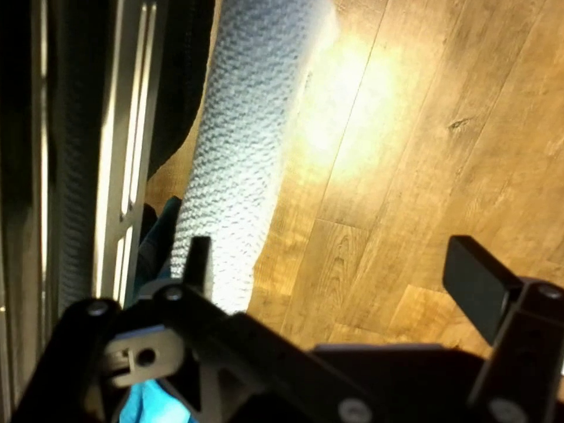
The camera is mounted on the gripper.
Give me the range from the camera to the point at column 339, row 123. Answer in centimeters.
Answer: 105.1
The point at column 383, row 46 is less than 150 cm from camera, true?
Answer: yep
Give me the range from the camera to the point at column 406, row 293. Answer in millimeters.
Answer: 1262
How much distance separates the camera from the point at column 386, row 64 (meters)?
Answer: 0.987
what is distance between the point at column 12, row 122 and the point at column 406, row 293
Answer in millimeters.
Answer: 1245
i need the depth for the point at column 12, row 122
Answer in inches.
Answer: 4.9
